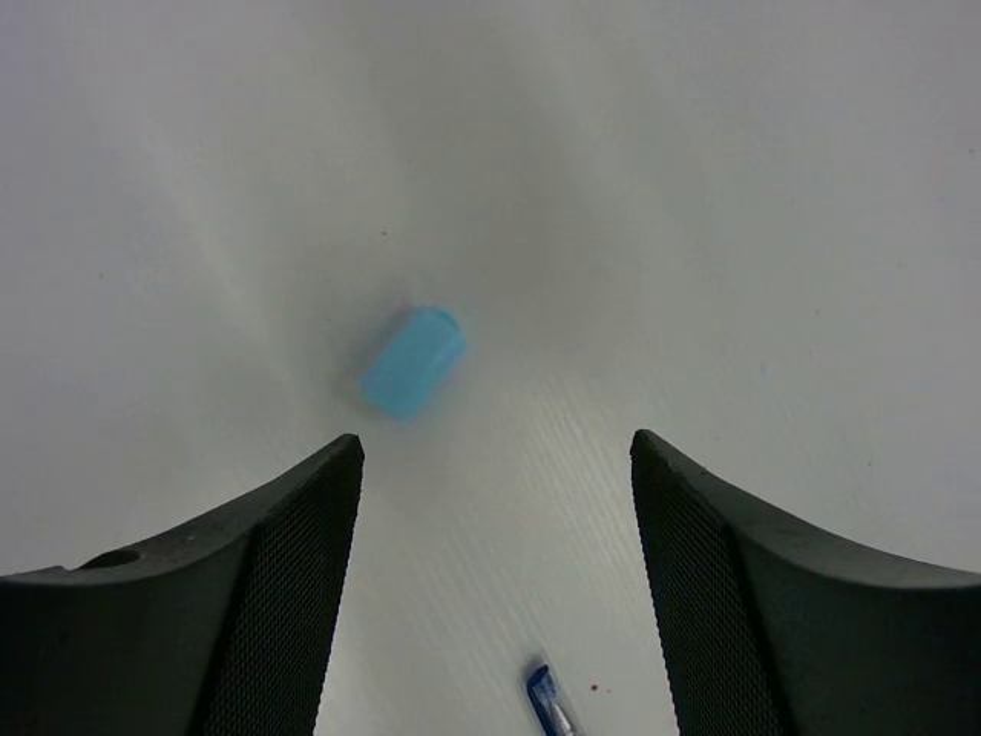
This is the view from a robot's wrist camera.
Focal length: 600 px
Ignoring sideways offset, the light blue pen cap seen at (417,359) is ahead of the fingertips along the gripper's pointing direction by 6.1 cm.
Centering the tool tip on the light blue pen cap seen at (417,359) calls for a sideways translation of 2.8 cm left.
